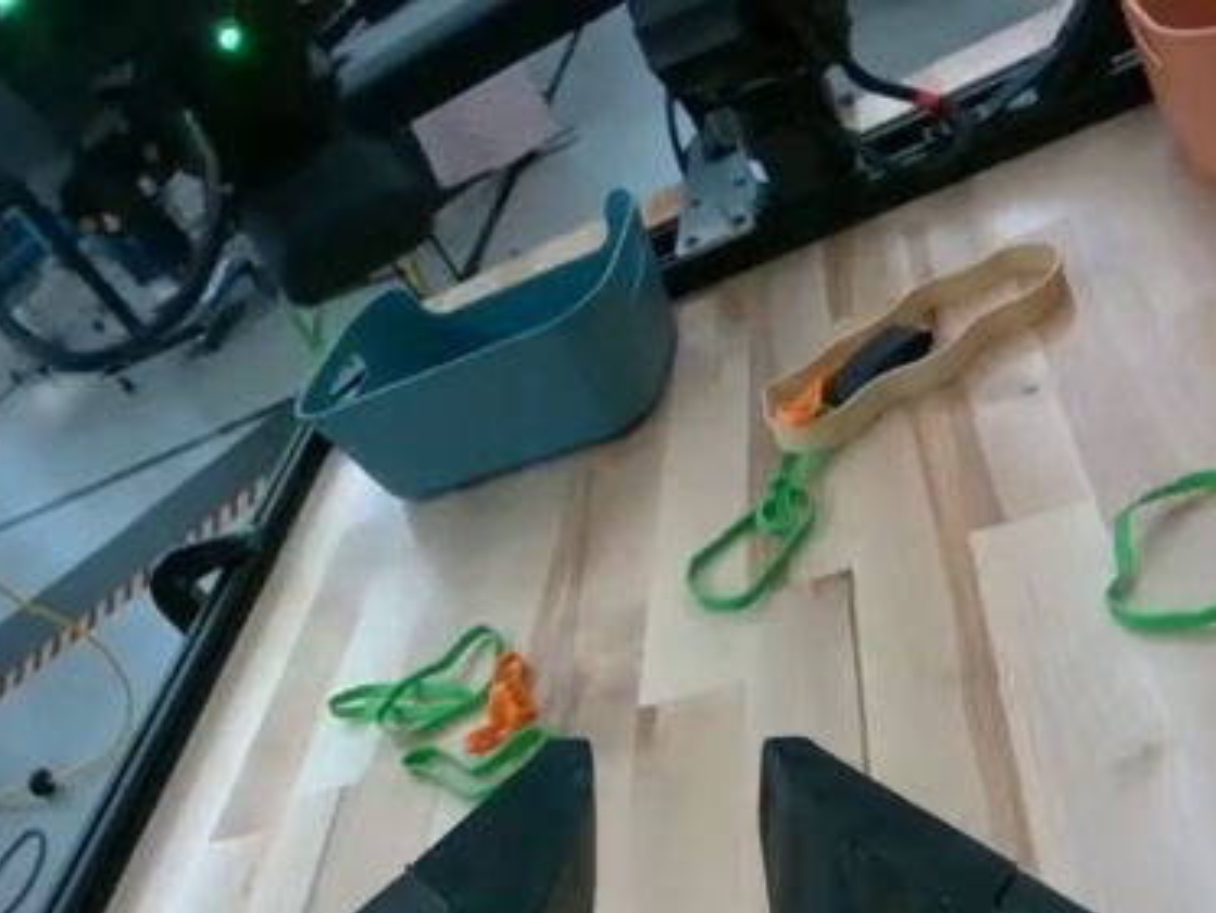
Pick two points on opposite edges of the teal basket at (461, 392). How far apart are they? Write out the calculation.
Physical size ≈ 19.4 cm
Edge pixels: (330, 438), (662, 293)
Apparent size = √((662 - 330)² + (438 - 293)²) = 362 px
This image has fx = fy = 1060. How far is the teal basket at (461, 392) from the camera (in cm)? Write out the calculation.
Depth = focal length × physical size / apparent size = 1060 × 19.4 / 362 = 56.8 cm
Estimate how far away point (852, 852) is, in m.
0.08
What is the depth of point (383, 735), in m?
0.48
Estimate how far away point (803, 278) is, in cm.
57.7
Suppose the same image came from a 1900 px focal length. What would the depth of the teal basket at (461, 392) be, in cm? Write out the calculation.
Depth = focal length × physical size / apparent size = 1900 × 19.4 / 362 = 101.8 cm
